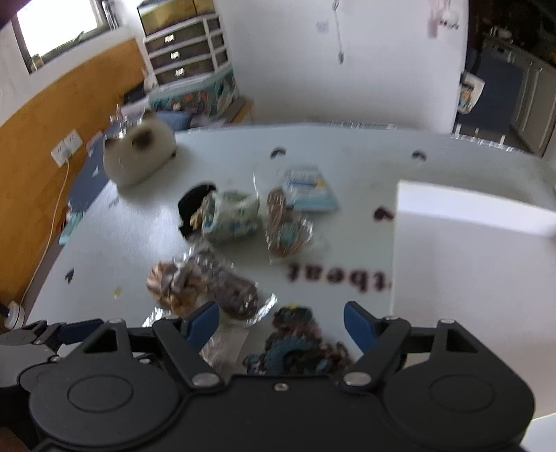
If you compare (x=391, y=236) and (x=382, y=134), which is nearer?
(x=391, y=236)

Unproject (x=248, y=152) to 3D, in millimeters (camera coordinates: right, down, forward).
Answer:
(-67, -169, 467)

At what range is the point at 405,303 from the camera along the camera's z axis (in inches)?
9.76

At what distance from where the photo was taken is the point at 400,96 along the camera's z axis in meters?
1.026

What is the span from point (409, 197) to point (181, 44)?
112.2 centimetres

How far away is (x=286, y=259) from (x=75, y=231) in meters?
0.467

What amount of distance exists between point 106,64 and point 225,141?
3.527ft

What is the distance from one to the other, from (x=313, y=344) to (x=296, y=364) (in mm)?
22

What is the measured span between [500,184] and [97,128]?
1466 millimetres

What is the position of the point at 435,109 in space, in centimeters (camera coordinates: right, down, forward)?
(76.7, -66.8, 102.3)

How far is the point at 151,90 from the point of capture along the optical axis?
1.002 m

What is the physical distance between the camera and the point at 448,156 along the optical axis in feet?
1.266

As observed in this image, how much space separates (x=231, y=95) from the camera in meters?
1.133

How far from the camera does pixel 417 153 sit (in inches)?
15.70

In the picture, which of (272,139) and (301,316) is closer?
(301,316)

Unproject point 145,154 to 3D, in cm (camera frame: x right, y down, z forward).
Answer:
(-27.9, -17.5, 44.6)

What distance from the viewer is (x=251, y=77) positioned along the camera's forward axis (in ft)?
3.705

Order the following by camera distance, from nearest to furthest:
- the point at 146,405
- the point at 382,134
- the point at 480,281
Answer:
the point at 146,405 → the point at 480,281 → the point at 382,134

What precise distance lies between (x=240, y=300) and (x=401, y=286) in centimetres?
17.5

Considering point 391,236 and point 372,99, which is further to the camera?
point 372,99

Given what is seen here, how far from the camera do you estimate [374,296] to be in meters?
0.264

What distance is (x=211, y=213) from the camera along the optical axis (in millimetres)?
328

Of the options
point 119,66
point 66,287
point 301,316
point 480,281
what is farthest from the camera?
point 119,66
